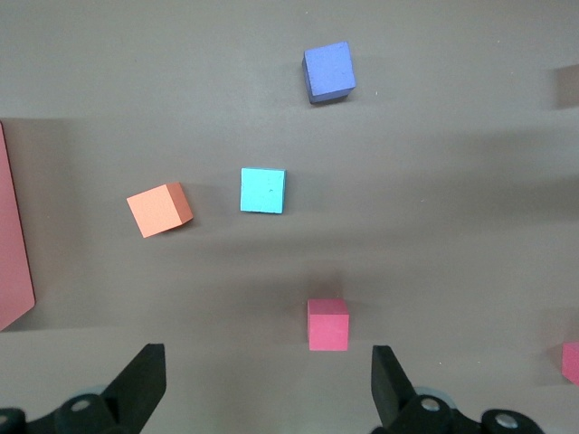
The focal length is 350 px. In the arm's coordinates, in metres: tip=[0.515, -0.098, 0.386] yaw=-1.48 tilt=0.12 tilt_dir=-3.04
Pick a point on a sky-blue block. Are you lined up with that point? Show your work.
Sky-blue block: pixel (263, 190)
Where the gripper would land: (285, 210)
Offset right in the image ≈ -0.027 m
Offset up in the image ≈ 0.039 m
Image right, in the arm's axes = (cos(yaw), sin(yaw)) = (cos(-1.48), sin(-1.48)) = (0.091, -0.996)
Image up, in the arm's axes = (-sin(yaw), cos(yaw)) = (0.996, 0.091)
Move = offset right × image right + offset up × image up = -0.027 × (0.091, -0.996) + 0.039 × (0.996, 0.091) = (0.036, 0.030) m
Goal = tip + move = (0.515, -0.098) + (0.036, 0.030) = (0.551, -0.068) m
Length of the move = √(0.036² + 0.030²) = 0.047 m
Lined up (within 0.02 m)? 0.047 ≥ 0.02, so no
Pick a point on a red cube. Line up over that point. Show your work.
Red cube: pixel (327, 324)
Where the gripper would land: (285, 210)
Offset right in the image ≈ 0.061 m
Offset up in the image ≈ -0.162 m
Image right, in the arm's axes = (cos(yaw), sin(yaw)) = (cos(-1.48), sin(-1.48)) = (0.091, -0.996)
Image up, in the arm's axes = (-sin(yaw), cos(yaw)) = (0.996, 0.091)
Move = offset right × image right + offset up × image up = 0.061 × (0.091, -0.996) + (-0.162) × (0.996, 0.091) = (-0.156, -0.075) m
Goal = tip + move = (0.515, -0.098) + (-0.156, -0.075) = (0.359, -0.173) m
Length of the move = √((-0.156)² + (-0.075)²) = 0.173 m
Already lined up (within 0.02 m)? 0.173 ≥ 0.02, so no
